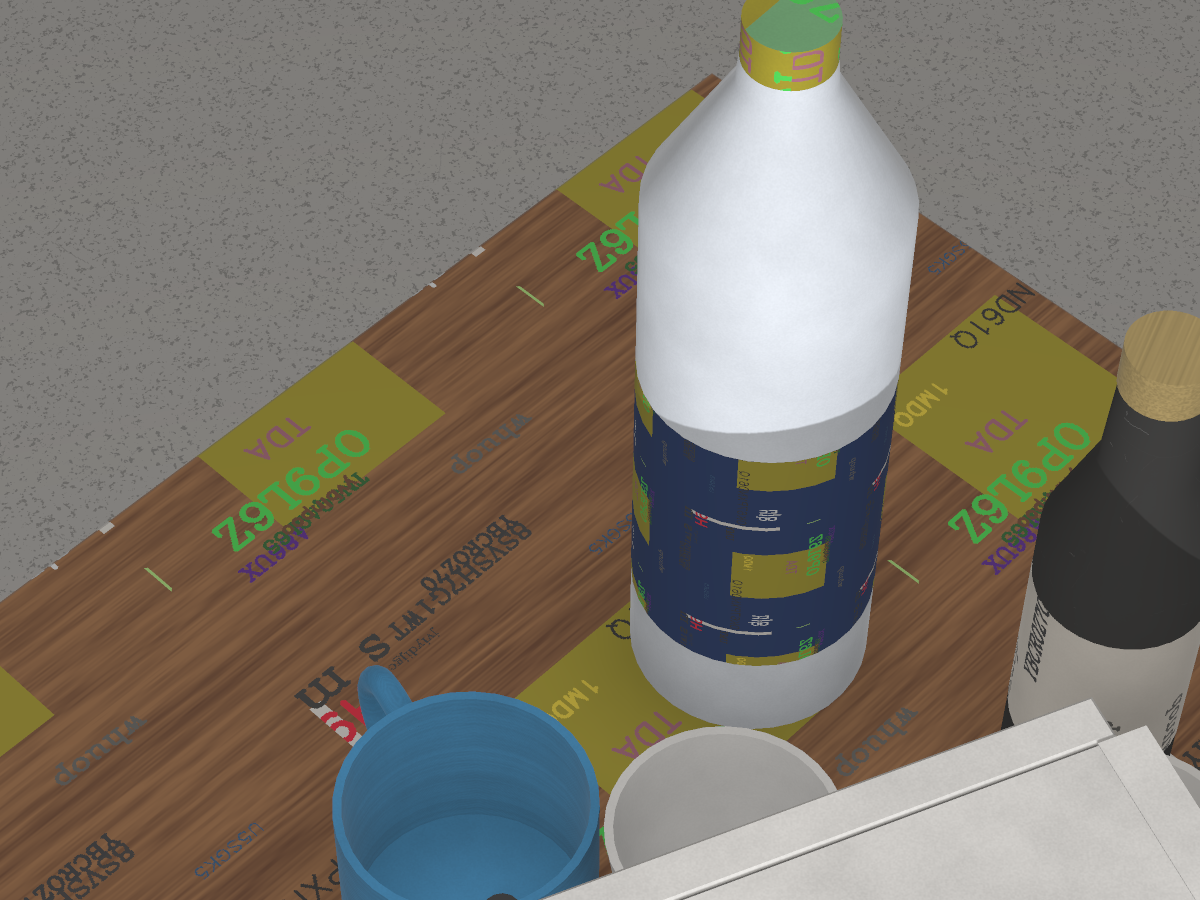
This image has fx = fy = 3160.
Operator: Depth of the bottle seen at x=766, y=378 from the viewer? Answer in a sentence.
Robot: The bottle seen at x=766, y=378 sits 99.2 centimetres from the camera.
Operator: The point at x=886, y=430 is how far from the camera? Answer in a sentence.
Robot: From the viewpoint of this photo, the point at x=886, y=430 is 105.1 centimetres away.
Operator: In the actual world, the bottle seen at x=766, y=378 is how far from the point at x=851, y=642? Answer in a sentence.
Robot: Measured point to point, the bottle seen at x=766, y=378 and the point at x=851, y=642 are 17.3 centimetres apart.
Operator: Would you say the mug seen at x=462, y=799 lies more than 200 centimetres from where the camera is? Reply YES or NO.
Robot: NO.
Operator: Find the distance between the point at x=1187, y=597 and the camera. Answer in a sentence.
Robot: The range from the camera to the point at x=1187, y=597 is 101.3 centimetres.
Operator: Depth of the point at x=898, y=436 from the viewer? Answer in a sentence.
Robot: The point at x=898, y=436 appears at a camera distance of 123.2 centimetres.
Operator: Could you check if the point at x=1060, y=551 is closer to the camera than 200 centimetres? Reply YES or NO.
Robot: YES.
